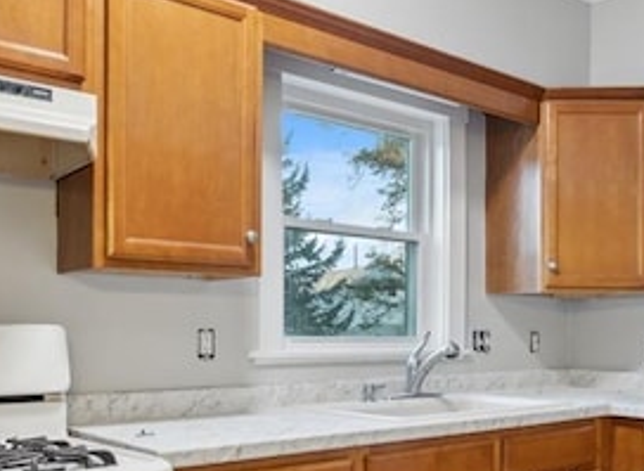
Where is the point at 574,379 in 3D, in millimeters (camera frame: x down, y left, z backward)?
(673, -1163, -3723)

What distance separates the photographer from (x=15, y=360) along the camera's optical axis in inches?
77.0

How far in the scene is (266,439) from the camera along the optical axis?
1903 mm

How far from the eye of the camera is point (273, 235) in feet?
9.02

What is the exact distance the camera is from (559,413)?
105 inches

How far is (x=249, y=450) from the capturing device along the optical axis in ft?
6.06

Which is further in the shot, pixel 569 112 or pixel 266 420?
pixel 569 112

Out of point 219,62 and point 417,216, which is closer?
point 219,62

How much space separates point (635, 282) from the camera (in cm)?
328

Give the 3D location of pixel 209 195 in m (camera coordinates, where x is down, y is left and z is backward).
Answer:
(-0.10, 0.30, -2.23)

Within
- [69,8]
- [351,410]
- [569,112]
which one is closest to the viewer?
[69,8]

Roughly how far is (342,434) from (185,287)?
2.43ft

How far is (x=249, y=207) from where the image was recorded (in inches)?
90.7

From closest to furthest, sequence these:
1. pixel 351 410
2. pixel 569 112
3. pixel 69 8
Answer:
1. pixel 69 8
2. pixel 351 410
3. pixel 569 112

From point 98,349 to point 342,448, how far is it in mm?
752

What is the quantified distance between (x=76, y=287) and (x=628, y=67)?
2.66m

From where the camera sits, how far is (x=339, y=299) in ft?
10.1

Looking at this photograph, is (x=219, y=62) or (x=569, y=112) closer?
(x=219, y=62)

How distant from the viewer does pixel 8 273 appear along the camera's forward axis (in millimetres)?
2132

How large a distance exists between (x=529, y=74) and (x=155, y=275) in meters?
1.98

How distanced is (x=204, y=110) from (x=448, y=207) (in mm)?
1417

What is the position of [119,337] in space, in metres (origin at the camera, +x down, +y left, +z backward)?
(0.30, 0.58, -2.32)

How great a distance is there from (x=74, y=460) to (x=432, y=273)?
2040 mm
